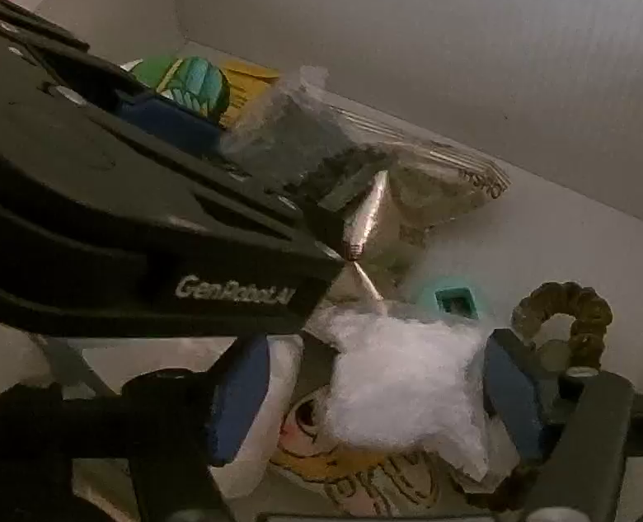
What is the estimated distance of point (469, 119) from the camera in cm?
25.1

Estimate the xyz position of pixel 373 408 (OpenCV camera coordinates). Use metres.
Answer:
(0.012, 0.035, 0.144)

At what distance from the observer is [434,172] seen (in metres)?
0.222

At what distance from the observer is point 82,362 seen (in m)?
0.166

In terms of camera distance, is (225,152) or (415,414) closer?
(415,414)

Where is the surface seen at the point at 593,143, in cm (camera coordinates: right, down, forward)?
(10.6, -4.5, 22.1)

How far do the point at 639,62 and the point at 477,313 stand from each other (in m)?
0.104

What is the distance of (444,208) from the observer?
0.231 meters

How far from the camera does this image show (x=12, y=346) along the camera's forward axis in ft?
0.770

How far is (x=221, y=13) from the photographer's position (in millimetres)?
281

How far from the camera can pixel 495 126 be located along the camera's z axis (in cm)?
24.5

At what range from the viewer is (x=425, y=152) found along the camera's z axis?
0.233 m

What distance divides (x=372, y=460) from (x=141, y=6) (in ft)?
0.742

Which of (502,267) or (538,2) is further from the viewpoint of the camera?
(502,267)

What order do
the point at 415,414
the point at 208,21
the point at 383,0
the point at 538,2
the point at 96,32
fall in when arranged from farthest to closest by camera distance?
the point at 208,21 → the point at 96,32 → the point at 383,0 → the point at 538,2 → the point at 415,414

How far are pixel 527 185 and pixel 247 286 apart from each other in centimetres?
18.9

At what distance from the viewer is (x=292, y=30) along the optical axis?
0.872 ft

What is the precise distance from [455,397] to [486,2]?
140 mm

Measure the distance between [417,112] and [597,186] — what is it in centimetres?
8.5

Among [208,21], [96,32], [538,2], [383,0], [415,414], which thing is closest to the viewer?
[415,414]

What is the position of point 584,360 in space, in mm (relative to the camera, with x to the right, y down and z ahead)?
(84, 34, 185)

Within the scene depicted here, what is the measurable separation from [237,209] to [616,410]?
0.067m
